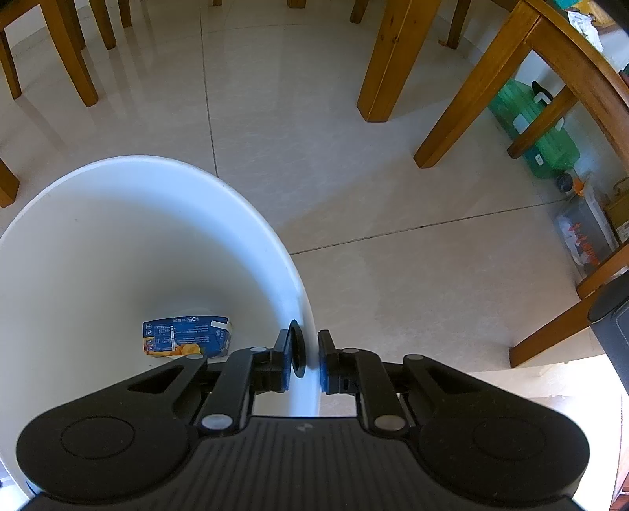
Question: What depth would a depth sensor at the camera report for the spot at pixel (207,278)?
Answer: 19.9 cm

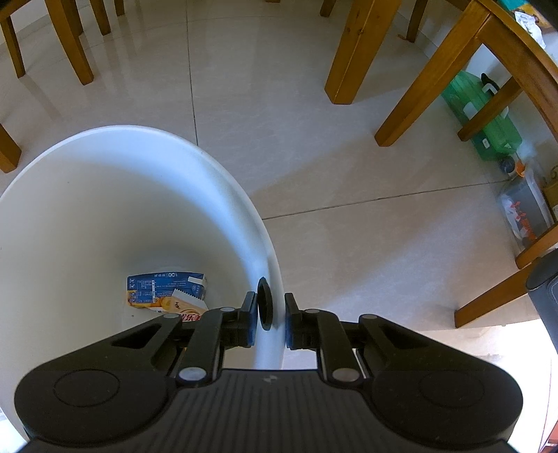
Question: What depth would a depth sensor at the camera report for the spot at pixel (261,96)?
Answer: 50.1 cm

